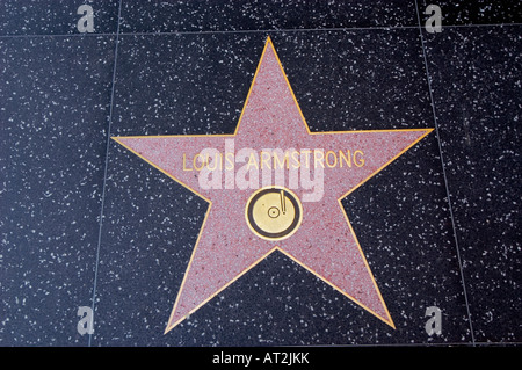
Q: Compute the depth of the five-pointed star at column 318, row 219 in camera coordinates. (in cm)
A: 161.9 centimeters
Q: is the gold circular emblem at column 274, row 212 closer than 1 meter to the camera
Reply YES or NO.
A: NO
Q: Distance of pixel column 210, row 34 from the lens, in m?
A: 1.750 meters
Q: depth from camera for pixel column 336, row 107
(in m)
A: 1.694 meters
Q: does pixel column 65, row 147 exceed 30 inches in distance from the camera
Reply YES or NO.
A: YES
